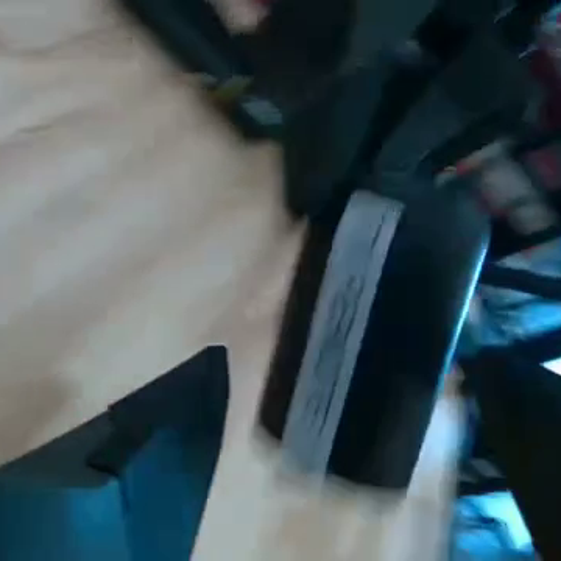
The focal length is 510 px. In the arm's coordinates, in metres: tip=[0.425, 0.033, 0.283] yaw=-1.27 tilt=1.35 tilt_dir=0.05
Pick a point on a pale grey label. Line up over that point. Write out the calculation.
Pale grey label: at (343, 324)
Going straight down, the gripper lands at: (310, 398)
Offset right in the picture ≈ -0.003 m
Offset up in the picture ≈ 0.013 m
Picture right, in the arm's axes = (cos(yaw), sin(yaw)) = (cos(-1.27), sin(-1.27)) = (0.296, -0.955)
Picture up, in the arm's axes = (-sin(yaw), cos(yaw)) = (0.955, 0.296)
Move = offset right × picture right + offset up × picture up = -0.003 × (0.296, -0.955) + 0.013 × (0.955, 0.296) = (0.012, 0.007) m
Goal = tip + move = (0.425, 0.033) + (0.012, 0.007) = (0.437, 0.040) m
Distance to move = √(0.012² + 0.007²) = 0.014 m
Lined up before moving (within 0.02 m)? 0.014 < 0.02, so yes
